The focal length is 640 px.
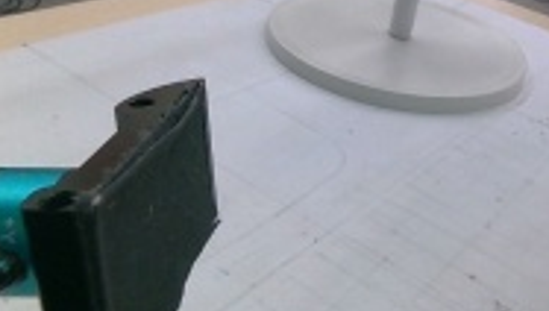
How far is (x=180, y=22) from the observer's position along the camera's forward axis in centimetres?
50.3

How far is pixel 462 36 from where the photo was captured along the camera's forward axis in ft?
1.67

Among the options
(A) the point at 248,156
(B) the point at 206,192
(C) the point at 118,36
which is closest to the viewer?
(B) the point at 206,192

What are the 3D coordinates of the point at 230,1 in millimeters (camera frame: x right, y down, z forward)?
(-37, -133, 549)

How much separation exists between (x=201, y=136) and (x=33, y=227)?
1.29 inches

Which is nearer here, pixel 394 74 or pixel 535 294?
pixel 535 294

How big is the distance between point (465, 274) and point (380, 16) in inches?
11.71

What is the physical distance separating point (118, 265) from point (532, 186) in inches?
12.86

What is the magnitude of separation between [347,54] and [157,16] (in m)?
0.16

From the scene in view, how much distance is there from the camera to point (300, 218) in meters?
0.32

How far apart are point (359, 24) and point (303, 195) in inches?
8.81

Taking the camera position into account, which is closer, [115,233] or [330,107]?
[115,233]

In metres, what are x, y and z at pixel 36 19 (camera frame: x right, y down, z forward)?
(-0.170, -0.101, 0.489)

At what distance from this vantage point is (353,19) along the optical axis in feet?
1.70

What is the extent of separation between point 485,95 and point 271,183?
0.18 m

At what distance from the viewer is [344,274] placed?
0.29 meters

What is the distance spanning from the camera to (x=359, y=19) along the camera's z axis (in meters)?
0.52

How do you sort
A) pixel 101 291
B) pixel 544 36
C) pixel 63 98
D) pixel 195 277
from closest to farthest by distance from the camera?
pixel 101 291, pixel 195 277, pixel 63 98, pixel 544 36

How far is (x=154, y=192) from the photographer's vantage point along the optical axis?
0.08 meters

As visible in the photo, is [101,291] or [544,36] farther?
[544,36]

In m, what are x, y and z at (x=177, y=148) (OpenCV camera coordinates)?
(-0.013, -0.001, 0.090)

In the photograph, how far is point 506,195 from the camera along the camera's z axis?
346 millimetres

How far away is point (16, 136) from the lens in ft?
1.18
